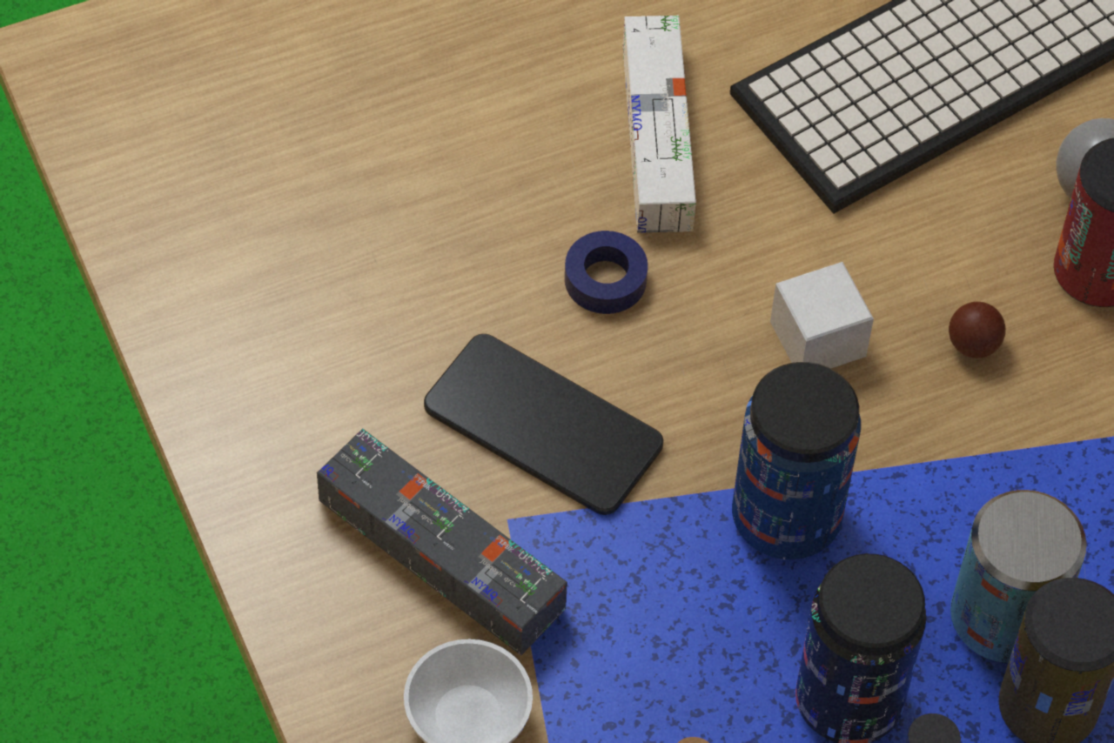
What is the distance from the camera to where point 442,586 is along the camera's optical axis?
6.746 feet

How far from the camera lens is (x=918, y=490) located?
2120 mm

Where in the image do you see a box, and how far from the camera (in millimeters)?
(658, 124), 2236 millimeters

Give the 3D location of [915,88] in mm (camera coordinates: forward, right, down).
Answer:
(2284, 265, -210)

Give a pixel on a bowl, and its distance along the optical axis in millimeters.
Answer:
(467, 694), 2025 millimeters

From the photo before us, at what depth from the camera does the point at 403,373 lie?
216.1 centimetres

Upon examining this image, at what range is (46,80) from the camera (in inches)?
90.20

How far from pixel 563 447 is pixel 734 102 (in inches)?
13.06

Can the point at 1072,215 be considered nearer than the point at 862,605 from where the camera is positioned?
No

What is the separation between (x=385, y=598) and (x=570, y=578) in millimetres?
125

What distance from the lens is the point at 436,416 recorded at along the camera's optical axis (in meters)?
2.136

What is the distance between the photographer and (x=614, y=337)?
2.181 metres

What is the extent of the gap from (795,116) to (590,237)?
0.188 metres

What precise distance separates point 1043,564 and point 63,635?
135.0 cm

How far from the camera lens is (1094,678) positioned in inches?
75.90

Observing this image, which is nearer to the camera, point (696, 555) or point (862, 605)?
point (862, 605)

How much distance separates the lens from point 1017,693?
6.499 feet

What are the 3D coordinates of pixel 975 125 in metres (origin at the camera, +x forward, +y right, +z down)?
(2.272, 0.308, -0.181)
